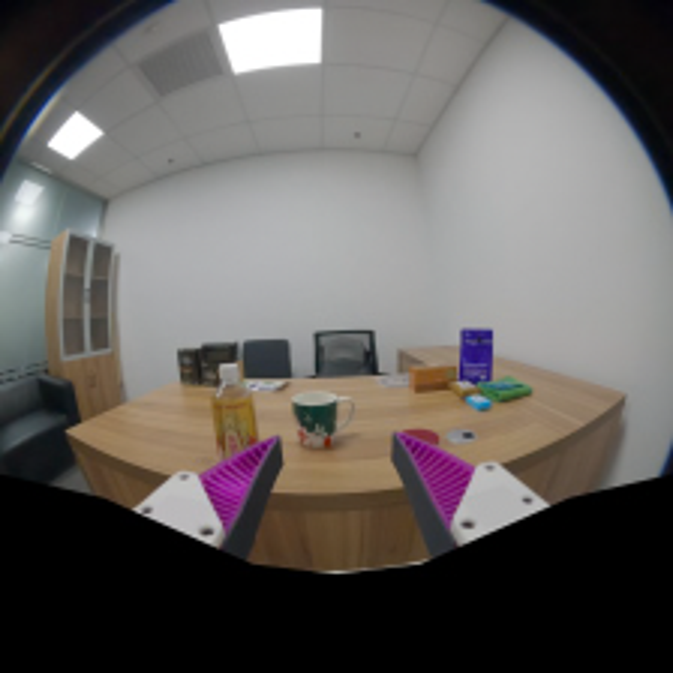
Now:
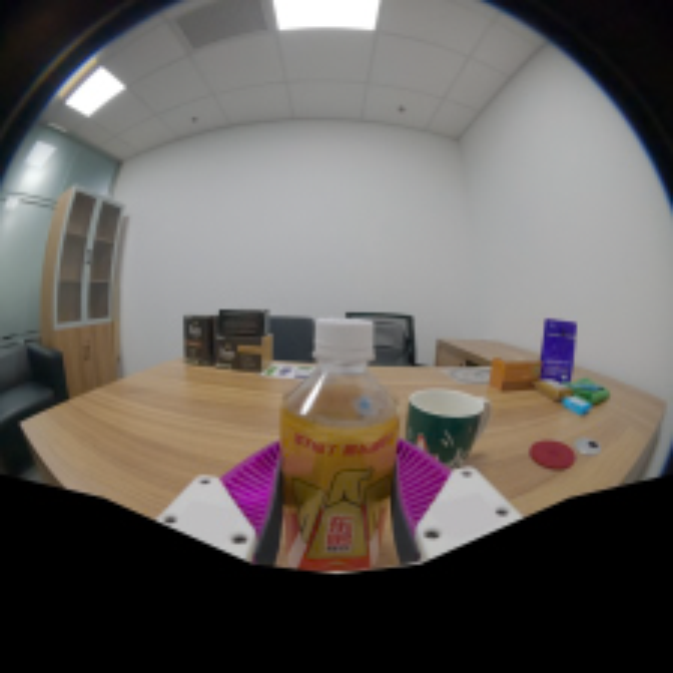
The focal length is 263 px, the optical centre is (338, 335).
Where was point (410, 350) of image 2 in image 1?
[371, 360]
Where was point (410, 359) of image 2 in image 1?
[372, 368]
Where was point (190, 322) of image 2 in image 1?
[182, 354]
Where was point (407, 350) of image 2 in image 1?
[368, 361]
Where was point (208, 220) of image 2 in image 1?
[191, 257]
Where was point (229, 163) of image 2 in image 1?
[205, 202]
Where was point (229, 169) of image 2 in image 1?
[206, 208]
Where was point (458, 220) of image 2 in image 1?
[416, 236]
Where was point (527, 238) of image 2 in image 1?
[474, 248]
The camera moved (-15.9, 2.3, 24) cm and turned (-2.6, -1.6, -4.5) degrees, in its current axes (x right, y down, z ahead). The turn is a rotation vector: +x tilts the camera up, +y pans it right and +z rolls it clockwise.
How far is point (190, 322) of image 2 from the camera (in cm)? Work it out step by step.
Same point in image 1: (182, 354)
Lens distortion: too large to triangulate
Estimated depth ≈ 67.4 cm
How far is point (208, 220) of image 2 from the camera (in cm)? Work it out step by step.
Same point in image 1: (191, 257)
Lens distortion: too large to triangulate
Estimated depth ≈ 170.0 cm
